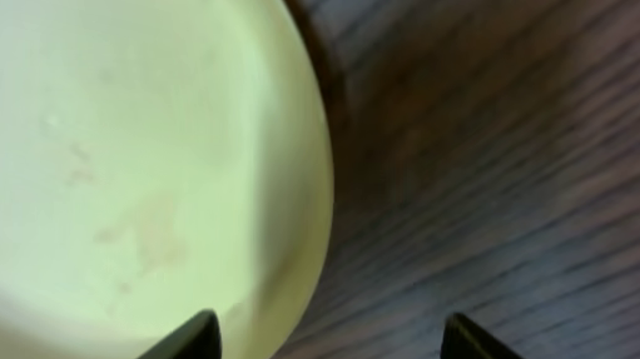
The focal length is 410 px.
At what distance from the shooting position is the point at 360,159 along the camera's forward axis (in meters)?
0.123

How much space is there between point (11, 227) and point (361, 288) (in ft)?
0.427

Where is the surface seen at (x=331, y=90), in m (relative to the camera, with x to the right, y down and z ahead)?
(0.003, -0.026, 0.118)

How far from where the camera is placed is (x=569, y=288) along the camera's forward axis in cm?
12.6

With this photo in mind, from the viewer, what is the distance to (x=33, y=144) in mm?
139

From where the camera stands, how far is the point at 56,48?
0.410 ft

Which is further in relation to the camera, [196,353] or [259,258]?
[259,258]

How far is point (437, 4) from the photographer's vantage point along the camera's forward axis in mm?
106

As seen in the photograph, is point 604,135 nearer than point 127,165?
Yes

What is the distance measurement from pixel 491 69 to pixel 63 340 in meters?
0.186

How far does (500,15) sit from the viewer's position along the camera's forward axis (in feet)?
0.341

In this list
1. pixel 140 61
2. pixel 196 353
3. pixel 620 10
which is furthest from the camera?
pixel 140 61

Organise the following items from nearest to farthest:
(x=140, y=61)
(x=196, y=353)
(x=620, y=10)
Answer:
(x=196, y=353), (x=620, y=10), (x=140, y=61)

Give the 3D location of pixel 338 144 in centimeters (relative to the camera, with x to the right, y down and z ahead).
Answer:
(0.6, -1.0, 12.3)

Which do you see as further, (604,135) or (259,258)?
(259,258)

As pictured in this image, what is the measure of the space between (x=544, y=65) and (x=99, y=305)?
173 millimetres

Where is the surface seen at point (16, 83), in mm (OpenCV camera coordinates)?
(-97, -31, 131)

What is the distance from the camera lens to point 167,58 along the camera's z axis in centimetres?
12.0

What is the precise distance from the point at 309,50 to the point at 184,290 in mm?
96

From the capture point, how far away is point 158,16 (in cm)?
11.7

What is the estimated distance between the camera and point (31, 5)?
12.2cm

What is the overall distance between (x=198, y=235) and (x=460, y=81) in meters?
0.097

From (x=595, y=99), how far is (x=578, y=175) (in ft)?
0.071
